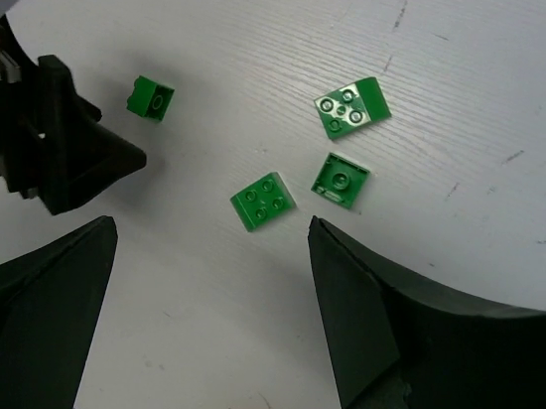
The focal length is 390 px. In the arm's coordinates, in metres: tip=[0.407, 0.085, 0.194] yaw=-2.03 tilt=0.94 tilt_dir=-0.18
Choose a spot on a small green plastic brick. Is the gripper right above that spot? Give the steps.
Small green plastic brick: at (266, 199)
Spot straight below the gripper: (298, 204)
Gap right in the image ≈ -0.022 m
Gap up in the image ≈ 0.005 m
Image right, in the arm's axes = (cos(yaw), sin(yaw)) = (cos(-2.03), sin(-2.03)) = (-0.443, -0.896)
Image up, in the arm's axes = (-sin(yaw), cos(yaw)) = (0.896, -0.443)
Move = gap right × image right + gap up × image up = -0.022 × (-0.443, -0.896) + 0.005 × (0.896, -0.443) = (0.014, 0.017) m
Target = tip + move = (0.407, 0.085) + (0.014, 0.017) = (0.421, 0.102) m
Length of the move = √(0.014² + 0.017²) = 0.022 m
Lined up (within 0.02 m)? 0.022 ≥ 0.02, so no
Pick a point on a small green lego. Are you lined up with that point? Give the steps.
Small green lego: at (340, 182)
Spot straight below the gripper: (298, 204)
Gap right in the image ≈ 0.034 m
Gap up in the image ≈ 0.018 m
Image right, in the arm's axes = (cos(yaw), sin(yaw)) = (cos(-2.03), sin(-2.03)) = (-0.443, -0.896)
Image up, in the arm's axes = (-sin(yaw), cos(yaw)) = (0.896, -0.443)
Move = gap right × image right + gap up × image up = 0.034 × (-0.443, -0.896) + 0.018 × (0.896, -0.443) = (0.001, -0.038) m
Target = tip + move = (0.407, 0.085) + (0.001, -0.038) = (0.408, 0.047) m
Length of the move = √(0.001² + (-0.038)²) = 0.038 m
Lined up (within 0.02 m)? 0.038 ≥ 0.02, so no
